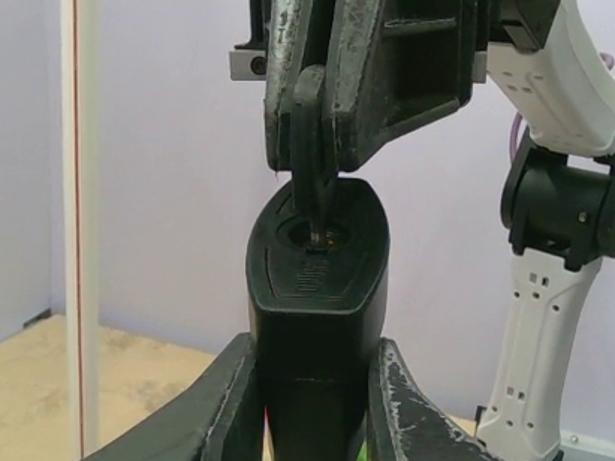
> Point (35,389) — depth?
87.3 centimetres.
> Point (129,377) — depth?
93.0 centimetres.
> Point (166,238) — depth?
102.3 centimetres.
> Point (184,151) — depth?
97.6 centimetres.
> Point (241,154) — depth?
95.4 centimetres.
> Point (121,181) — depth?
102.6 centimetres.
